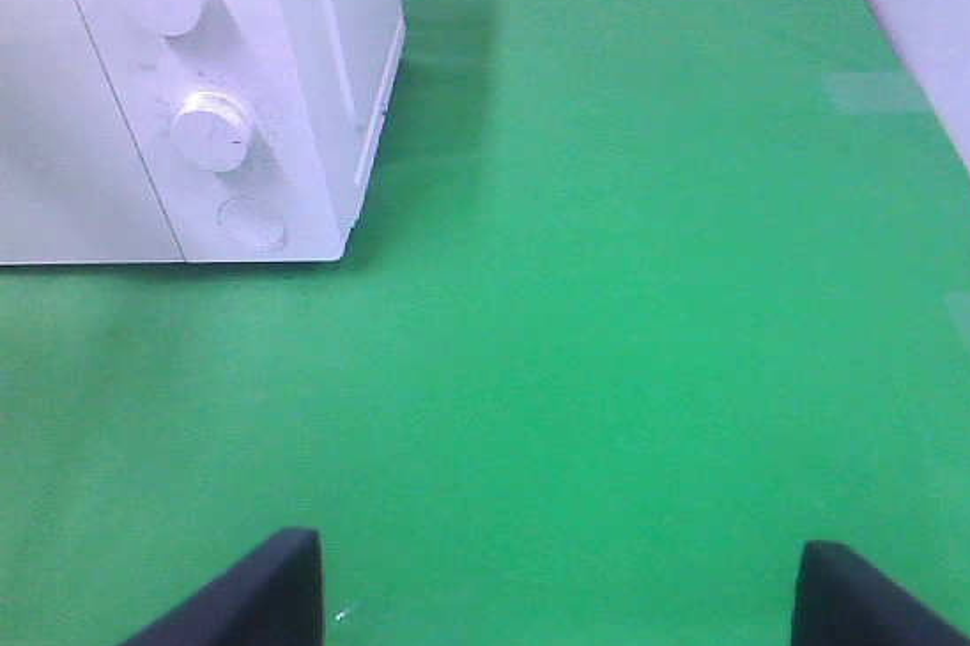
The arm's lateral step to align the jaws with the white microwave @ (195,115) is 17 cm left.
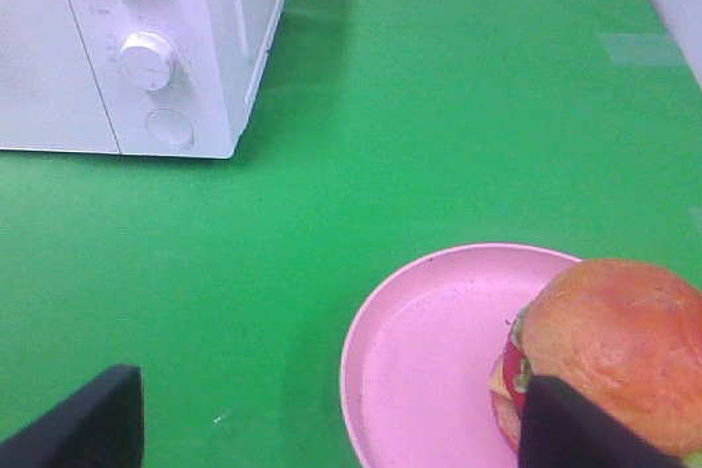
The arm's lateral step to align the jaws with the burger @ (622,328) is 14 cm right.
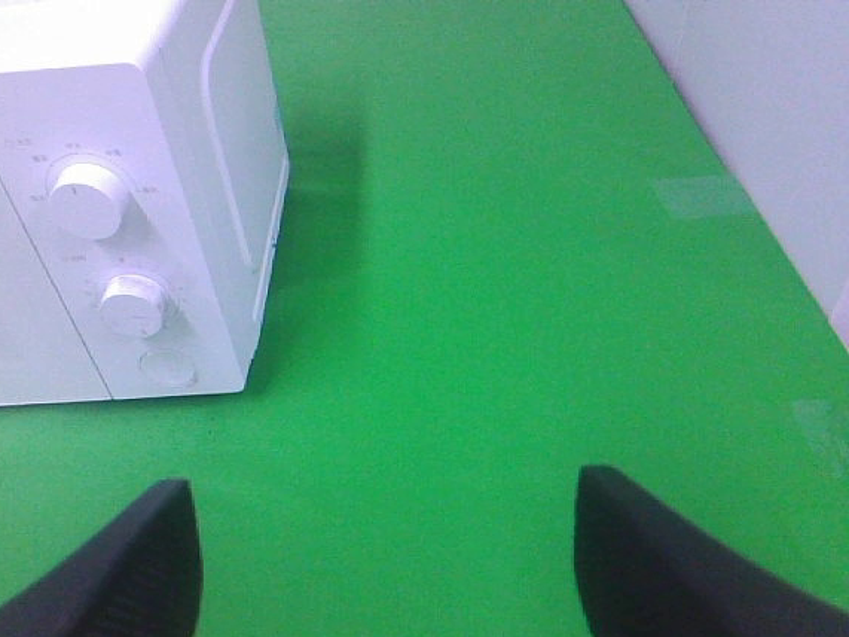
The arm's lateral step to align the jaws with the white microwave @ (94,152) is 13 cm left.
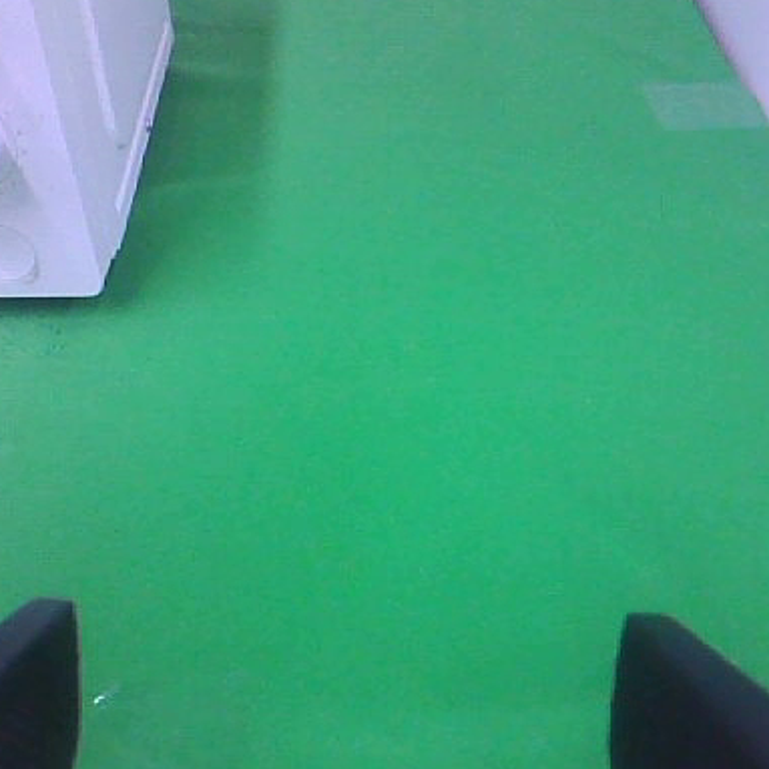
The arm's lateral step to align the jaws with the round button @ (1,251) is 17 cm left.
